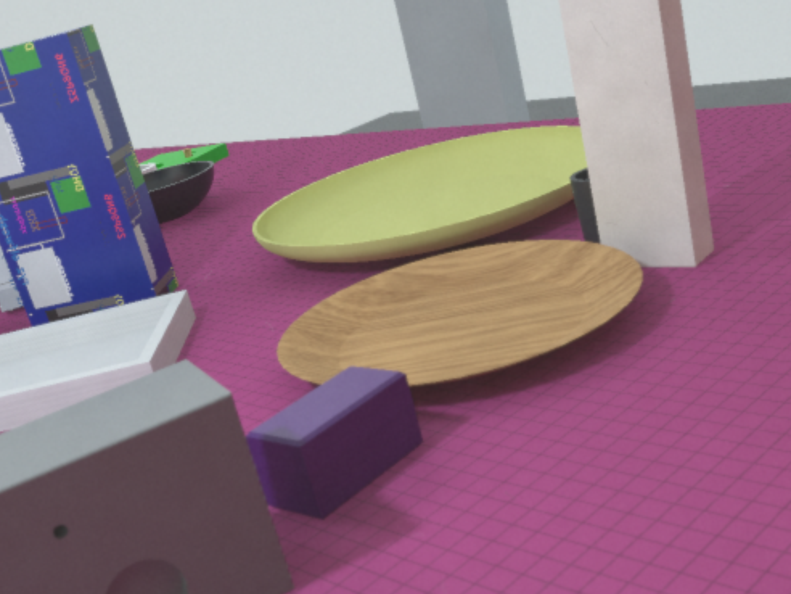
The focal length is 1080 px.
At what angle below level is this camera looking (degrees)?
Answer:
18 degrees
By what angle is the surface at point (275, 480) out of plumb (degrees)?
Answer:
0 degrees
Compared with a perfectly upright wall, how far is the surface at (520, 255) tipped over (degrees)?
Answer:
65 degrees
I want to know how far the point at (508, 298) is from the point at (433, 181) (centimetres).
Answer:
28 centimetres
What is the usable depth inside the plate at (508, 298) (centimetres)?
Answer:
1 centimetre
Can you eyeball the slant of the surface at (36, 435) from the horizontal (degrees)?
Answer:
0 degrees
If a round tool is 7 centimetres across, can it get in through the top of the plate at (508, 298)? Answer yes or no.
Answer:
Yes
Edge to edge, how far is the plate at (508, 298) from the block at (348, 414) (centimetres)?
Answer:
1 centimetre
